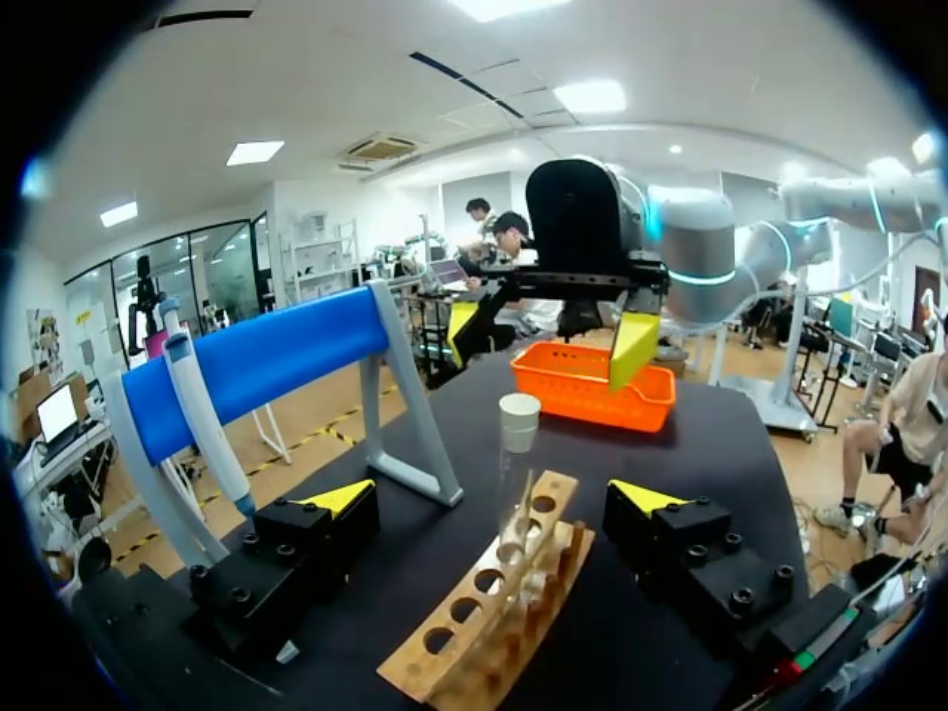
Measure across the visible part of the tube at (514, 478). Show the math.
True span ~ 2.1 cm
Endpoints: (499, 478), (535, 478)
Apparent span = 535 - 499 = 36 px
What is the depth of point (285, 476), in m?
1.46
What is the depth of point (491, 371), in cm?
75.9
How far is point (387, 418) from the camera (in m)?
2.08
